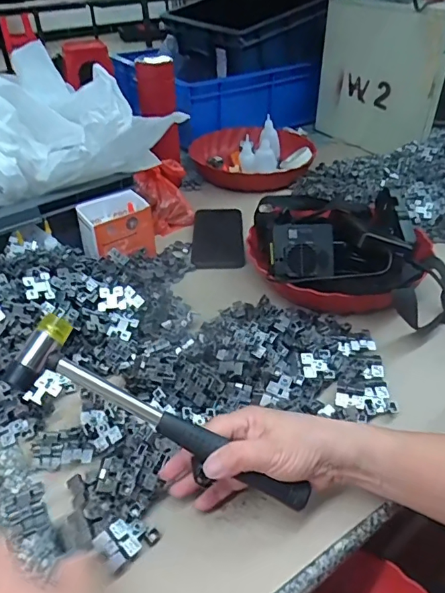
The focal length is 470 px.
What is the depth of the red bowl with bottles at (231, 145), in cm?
93.6
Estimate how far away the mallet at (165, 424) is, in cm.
36.6
